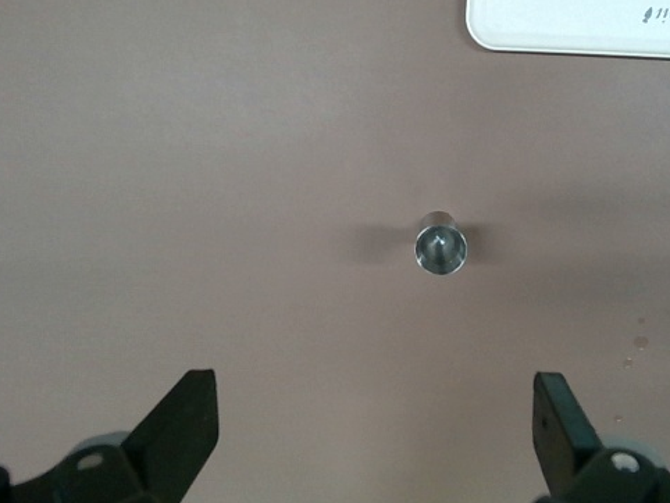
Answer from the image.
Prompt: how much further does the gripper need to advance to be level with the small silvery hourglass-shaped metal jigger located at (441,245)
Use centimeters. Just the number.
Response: 33.3

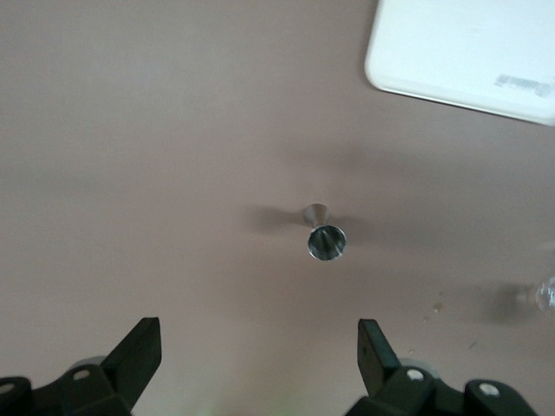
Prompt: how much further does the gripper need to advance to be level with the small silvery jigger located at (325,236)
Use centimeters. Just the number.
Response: 24.7

